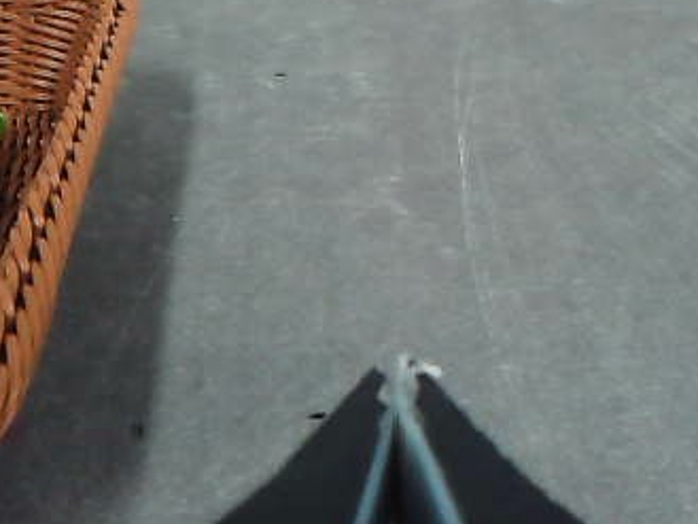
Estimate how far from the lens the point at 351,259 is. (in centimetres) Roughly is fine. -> Somewhere near 36 centimetres.
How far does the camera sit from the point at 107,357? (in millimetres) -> About 312 millimetres.
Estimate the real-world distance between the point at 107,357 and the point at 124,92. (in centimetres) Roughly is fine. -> Roughly 19 centimetres.
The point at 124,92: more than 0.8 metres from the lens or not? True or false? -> False
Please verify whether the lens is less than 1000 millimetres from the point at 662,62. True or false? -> True
